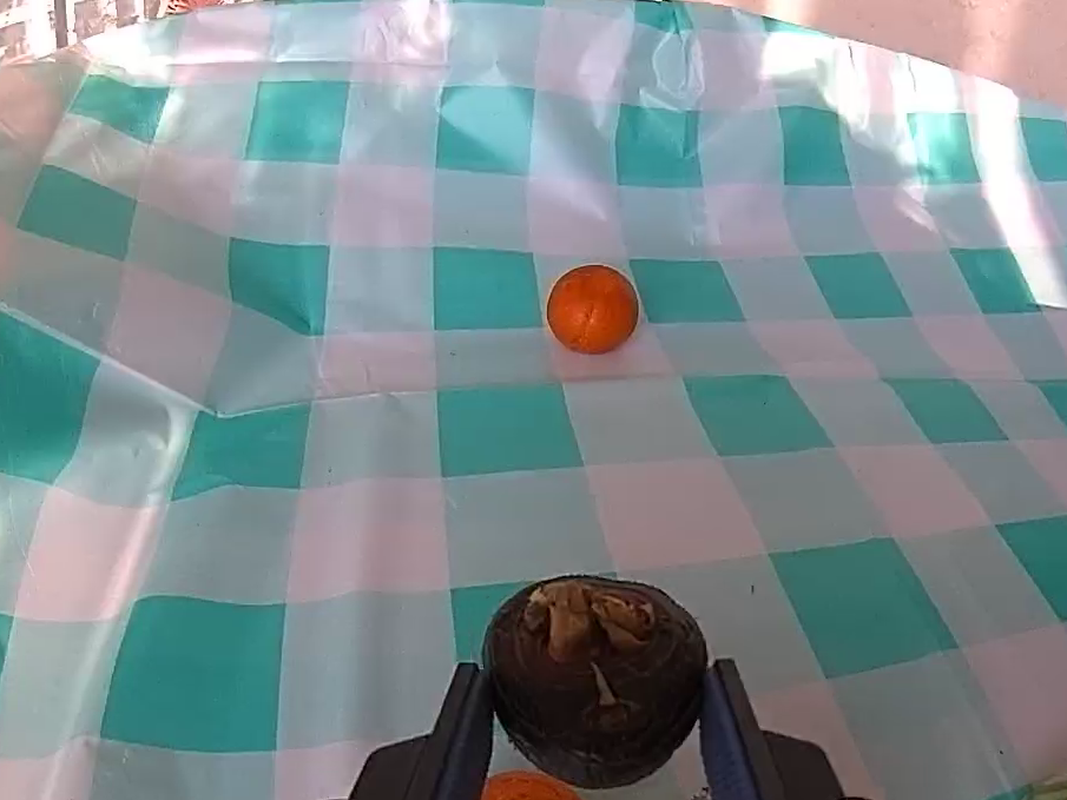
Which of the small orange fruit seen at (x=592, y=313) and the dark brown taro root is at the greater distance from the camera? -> the small orange fruit
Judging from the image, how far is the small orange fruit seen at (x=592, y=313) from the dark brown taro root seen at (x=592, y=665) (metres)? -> 0.245 metres
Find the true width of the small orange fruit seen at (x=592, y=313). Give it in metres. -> 0.043 metres
